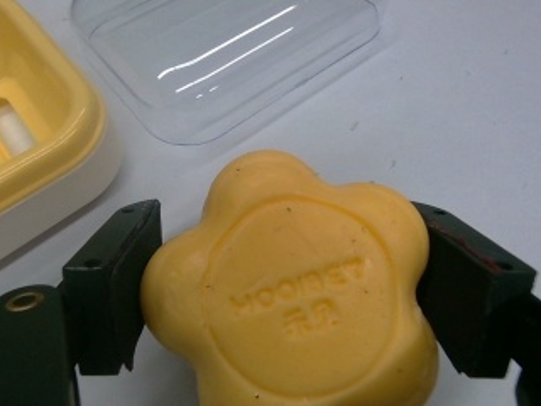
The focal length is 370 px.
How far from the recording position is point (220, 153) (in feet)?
0.473

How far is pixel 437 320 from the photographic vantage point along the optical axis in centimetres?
8.2

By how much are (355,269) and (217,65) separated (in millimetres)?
129

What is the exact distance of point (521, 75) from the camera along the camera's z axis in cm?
17.0

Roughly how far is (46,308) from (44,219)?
0.064 meters

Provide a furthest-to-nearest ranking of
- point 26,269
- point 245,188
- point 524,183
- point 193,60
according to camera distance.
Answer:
point 193,60
point 524,183
point 26,269
point 245,188

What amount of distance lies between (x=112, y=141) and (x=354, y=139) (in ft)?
0.300

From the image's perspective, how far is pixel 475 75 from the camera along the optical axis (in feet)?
0.556

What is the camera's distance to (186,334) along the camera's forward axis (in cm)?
6.7

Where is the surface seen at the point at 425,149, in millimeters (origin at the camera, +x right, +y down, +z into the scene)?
(60, -21, 149)

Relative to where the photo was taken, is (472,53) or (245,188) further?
(472,53)

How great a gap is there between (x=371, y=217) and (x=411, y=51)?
134 millimetres

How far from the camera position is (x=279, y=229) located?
0.225 feet

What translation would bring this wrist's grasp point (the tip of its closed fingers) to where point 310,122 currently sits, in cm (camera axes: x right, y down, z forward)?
(1.5, -4.1, 3.9)

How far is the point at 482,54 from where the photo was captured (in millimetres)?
176

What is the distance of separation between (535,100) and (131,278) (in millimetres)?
177

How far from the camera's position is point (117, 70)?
0.162 m

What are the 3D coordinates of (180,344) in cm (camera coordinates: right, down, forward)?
(-1.7, 2.7, 6.8)

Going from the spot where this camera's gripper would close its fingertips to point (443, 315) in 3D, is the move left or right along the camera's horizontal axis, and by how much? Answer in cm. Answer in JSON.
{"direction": "right", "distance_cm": 3.6}

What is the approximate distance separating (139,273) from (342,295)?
0.138 feet

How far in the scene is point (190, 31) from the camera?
176 mm

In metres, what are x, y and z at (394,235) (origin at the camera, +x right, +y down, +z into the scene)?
(0.024, 0.006, 0.073)

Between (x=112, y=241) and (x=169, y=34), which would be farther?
(x=169, y=34)

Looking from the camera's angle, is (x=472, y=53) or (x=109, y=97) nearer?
(x=109, y=97)

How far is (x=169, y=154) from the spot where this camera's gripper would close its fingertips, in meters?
0.056

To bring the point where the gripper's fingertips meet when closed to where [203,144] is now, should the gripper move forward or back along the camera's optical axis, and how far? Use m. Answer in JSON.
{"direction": "forward", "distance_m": 0.032}

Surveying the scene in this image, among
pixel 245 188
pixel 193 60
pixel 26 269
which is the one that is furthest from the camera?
pixel 193 60
